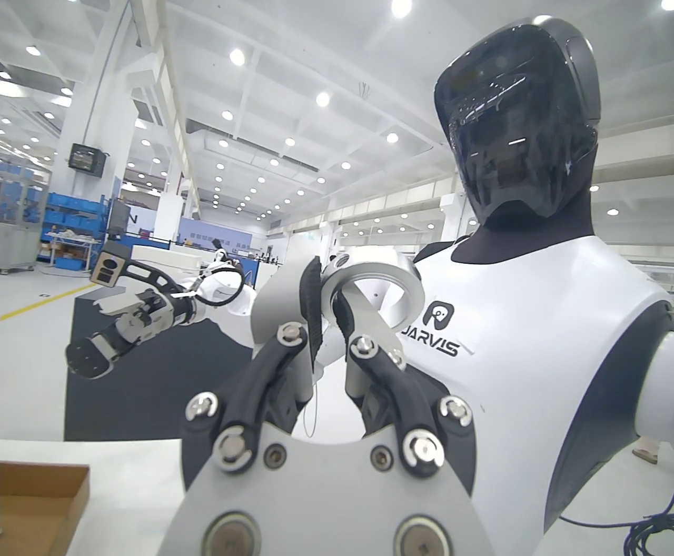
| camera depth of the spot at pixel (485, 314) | 24 centimetres. |
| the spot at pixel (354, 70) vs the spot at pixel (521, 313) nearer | The spot at pixel (521, 313). |
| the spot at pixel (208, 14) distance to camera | 380 centimetres. |
